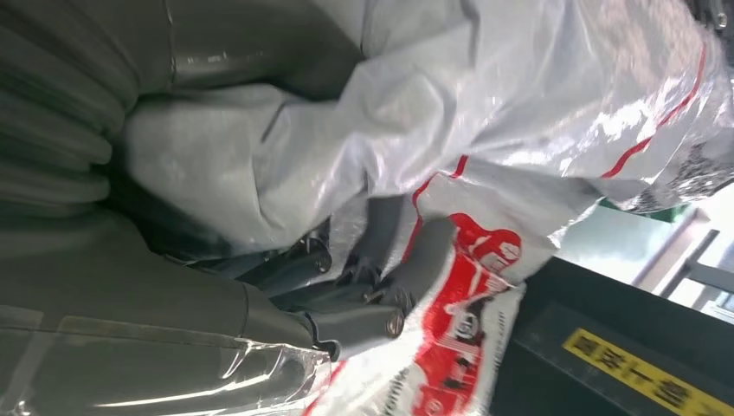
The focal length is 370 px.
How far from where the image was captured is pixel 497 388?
24.5 centimetres
